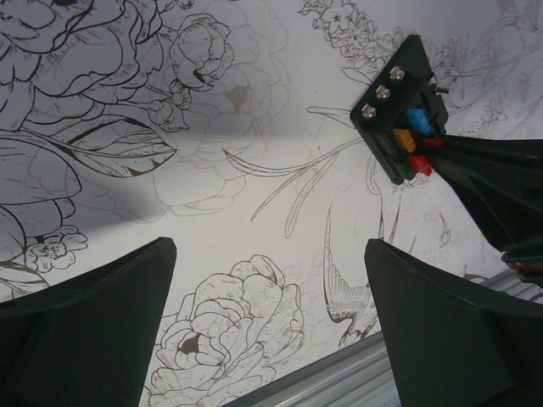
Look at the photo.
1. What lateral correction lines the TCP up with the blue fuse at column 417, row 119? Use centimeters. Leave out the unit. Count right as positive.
9.9
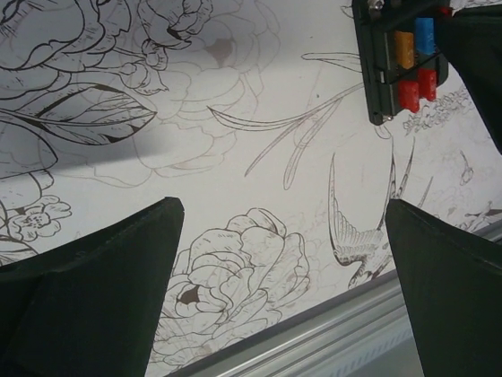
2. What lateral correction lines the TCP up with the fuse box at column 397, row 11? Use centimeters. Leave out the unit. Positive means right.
6.5
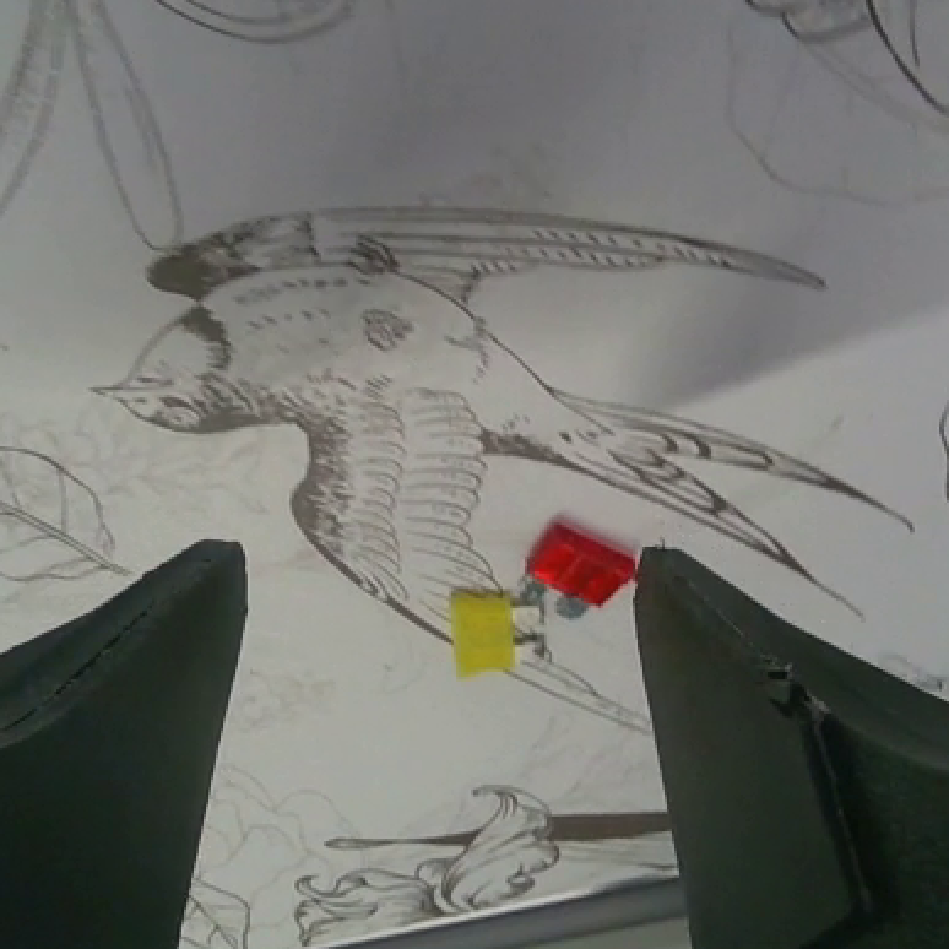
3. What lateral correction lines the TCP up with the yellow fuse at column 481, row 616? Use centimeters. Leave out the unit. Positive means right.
1.1
